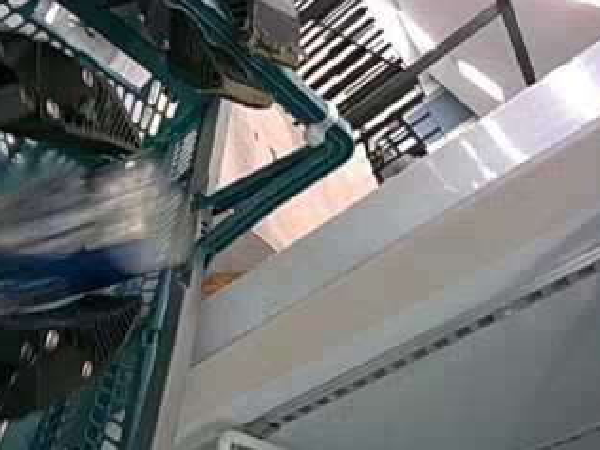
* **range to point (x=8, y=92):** 10.7 cm
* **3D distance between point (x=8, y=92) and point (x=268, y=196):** 13.9 cm
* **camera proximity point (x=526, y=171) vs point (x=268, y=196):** point (x=526, y=171)
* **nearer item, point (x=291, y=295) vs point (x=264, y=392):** point (x=291, y=295)
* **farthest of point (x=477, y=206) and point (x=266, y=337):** point (x=266, y=337)
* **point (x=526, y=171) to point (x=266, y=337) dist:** 16.0 cm
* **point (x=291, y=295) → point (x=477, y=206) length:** 10.1 cm
